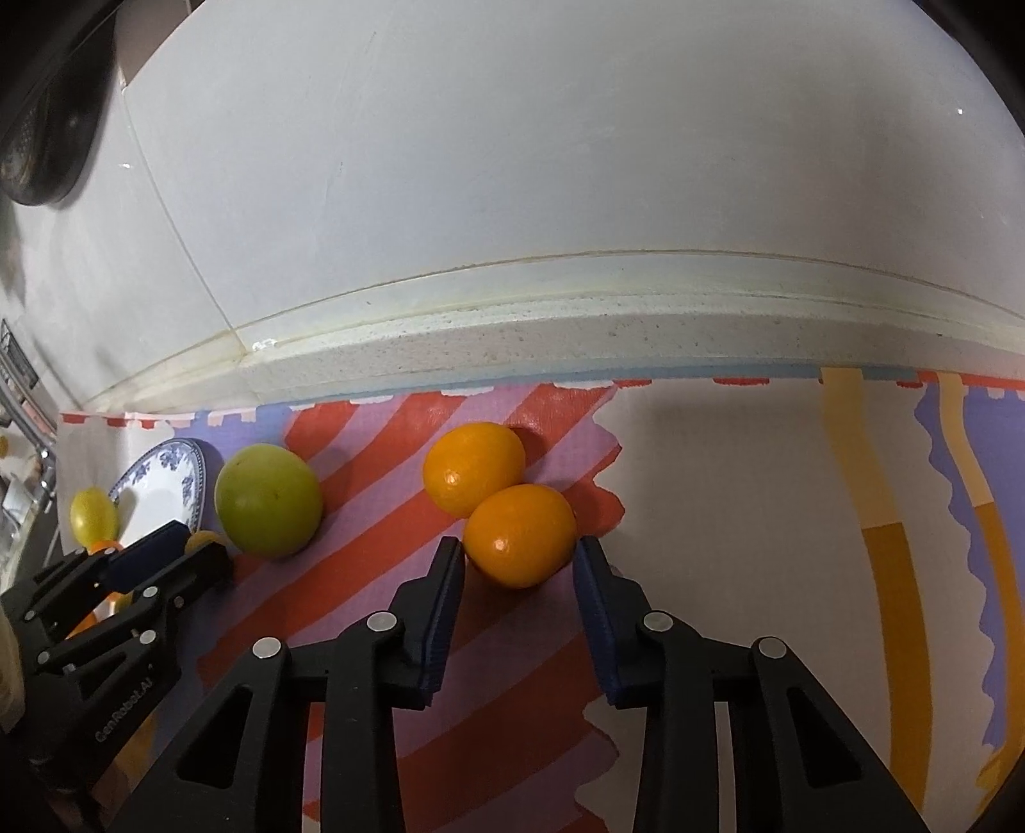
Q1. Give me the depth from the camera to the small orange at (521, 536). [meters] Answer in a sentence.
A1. In this image, the depth of the small orange at (521, 536) is roughly 0.110 meters.

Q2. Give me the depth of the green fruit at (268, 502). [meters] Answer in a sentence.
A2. In this image, the depth of the green fruit at (268, 502) is roughly 0.129 meters.

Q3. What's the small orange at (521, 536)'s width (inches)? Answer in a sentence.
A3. To grasp the small orange at (521, 536), the gripper must open about 1.3 inches.

